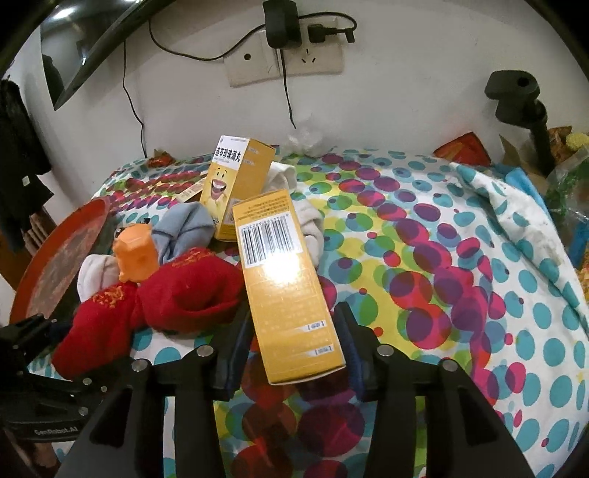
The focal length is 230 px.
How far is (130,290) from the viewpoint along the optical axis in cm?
15.1

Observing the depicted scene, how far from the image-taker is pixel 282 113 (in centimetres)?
29.6

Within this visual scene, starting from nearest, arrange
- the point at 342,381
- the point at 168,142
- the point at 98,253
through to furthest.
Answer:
the point at 342,381 → the point at 98,253 → the point at 168,142

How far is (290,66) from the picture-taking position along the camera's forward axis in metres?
0.231

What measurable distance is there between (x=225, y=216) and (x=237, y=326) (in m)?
0.108

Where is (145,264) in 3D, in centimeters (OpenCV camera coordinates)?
(-12.5, 1.3, 16.1)

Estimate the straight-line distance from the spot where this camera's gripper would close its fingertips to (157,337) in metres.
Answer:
0.112

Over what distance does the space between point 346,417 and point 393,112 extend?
331 mm

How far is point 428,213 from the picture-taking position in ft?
0.614

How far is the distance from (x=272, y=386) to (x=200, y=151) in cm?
42.1

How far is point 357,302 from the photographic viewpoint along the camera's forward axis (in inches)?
5.59

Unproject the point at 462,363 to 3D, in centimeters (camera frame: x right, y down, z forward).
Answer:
(9.2, 6.2, 8.7)

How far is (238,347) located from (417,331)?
0.106 metres

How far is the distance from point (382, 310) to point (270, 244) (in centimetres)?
8.6

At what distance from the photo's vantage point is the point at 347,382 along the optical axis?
108 mm

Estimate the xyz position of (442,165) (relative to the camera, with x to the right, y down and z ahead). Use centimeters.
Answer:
(20.0, -11.4, 24.3)

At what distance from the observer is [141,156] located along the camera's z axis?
0.433m

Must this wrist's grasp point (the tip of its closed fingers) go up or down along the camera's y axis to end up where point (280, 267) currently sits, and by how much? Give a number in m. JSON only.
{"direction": "up", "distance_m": 0.029}

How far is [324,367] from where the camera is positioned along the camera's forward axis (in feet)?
0.256

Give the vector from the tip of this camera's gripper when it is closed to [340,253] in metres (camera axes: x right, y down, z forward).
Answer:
(0.035, -0.034, 0.044)

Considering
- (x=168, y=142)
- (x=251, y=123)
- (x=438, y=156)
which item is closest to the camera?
(x=438, y=156)

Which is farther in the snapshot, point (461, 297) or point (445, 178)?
point (445, 178)

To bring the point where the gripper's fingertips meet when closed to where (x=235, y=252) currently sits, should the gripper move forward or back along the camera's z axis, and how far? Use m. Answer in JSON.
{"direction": "forward", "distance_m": 0.063}

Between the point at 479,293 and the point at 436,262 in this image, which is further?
the point at 436,262

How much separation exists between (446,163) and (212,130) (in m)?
0.382

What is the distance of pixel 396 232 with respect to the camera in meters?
0.177
